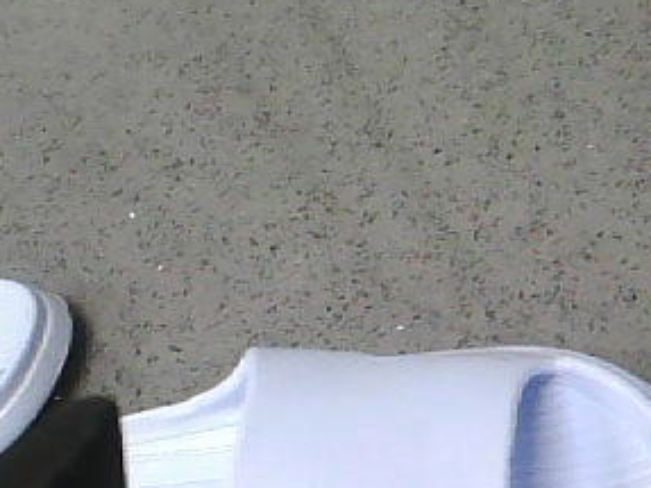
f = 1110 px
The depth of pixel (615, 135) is 385 mm.
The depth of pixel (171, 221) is 468 mm.
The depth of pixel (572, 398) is 313 mm.
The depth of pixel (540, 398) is 317 mm.
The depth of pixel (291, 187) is 447 mm.
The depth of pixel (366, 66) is 470 mm.
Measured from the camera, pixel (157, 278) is 451 mm away.
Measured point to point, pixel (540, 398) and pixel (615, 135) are 115 mm apart.
